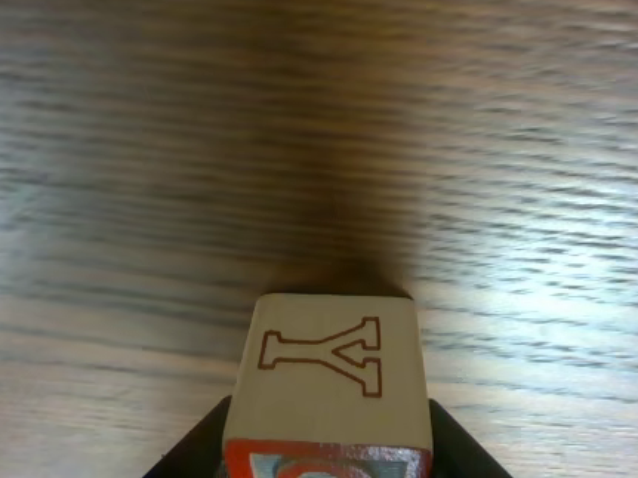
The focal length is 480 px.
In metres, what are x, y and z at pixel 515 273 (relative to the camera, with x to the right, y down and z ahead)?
(0.035, 0.006, 0.084)

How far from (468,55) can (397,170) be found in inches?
0.76

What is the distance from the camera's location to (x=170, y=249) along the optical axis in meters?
0.087

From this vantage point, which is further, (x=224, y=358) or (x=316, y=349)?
(x=224, y=358)

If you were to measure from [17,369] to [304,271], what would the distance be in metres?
0.075

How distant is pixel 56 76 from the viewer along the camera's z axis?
7.0 cm

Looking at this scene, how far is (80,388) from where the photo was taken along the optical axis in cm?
11.4

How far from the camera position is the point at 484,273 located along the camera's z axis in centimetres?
8.5

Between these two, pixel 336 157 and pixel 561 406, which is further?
pixel 561 406

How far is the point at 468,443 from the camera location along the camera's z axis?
7.2 centimetres

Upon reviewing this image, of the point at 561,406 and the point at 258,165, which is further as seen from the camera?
the point at 561,406

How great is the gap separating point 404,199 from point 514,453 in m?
0.080

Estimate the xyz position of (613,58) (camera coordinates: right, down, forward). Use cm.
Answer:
(3.9, -2.4, 6.2)

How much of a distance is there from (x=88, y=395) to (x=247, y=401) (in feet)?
0.210

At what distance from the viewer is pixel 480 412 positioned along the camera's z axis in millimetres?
108

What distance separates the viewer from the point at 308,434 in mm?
67

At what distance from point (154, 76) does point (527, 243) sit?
0.211 ft

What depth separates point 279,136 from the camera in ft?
0.238

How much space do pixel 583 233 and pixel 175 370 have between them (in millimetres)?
87

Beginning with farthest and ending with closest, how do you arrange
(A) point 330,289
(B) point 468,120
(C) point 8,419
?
(C) point 8,419, (A) point 330,289, (B) point 468,120

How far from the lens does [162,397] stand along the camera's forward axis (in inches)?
4.46

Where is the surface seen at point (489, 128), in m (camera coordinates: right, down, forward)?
(0.025, -0.016, 0.069)

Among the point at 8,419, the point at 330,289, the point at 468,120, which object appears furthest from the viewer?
the point at 8,419
